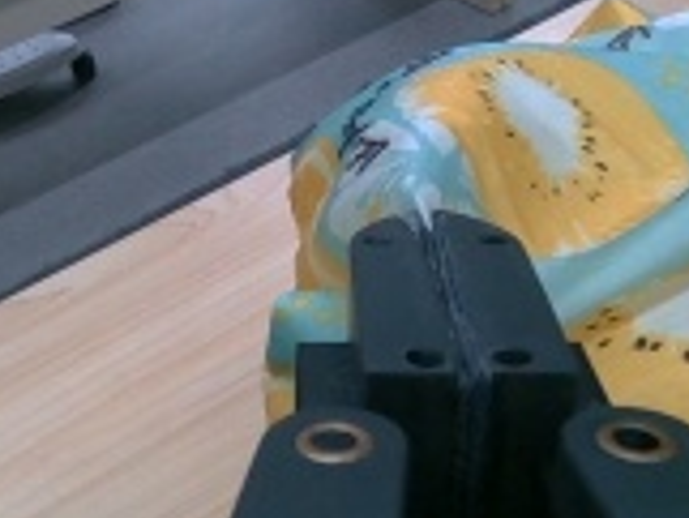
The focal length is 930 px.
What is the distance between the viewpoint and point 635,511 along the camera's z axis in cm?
6.4

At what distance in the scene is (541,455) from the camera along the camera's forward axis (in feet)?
0.269

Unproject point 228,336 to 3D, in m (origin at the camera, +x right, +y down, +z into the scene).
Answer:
(-0.051, 0.034, 0.410)

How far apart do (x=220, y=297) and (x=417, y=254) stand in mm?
333

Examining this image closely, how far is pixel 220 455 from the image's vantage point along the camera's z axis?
0.362 m

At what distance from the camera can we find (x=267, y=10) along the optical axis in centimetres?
193.6

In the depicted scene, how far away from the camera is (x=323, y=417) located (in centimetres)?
7.5

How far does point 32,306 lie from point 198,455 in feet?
0.460

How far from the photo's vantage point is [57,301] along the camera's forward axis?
1.481 ft

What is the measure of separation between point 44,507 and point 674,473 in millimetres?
333

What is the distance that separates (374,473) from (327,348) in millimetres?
26

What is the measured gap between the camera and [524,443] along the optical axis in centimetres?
8.2

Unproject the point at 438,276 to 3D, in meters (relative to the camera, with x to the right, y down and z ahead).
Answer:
(0.010, 0.002, 0.101)

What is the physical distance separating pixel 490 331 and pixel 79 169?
1616 millimetres

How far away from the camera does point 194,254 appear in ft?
1.502

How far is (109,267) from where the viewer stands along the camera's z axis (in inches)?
18.21

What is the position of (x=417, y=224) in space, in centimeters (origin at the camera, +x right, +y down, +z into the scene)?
(0.9, -0.4, 11.8)
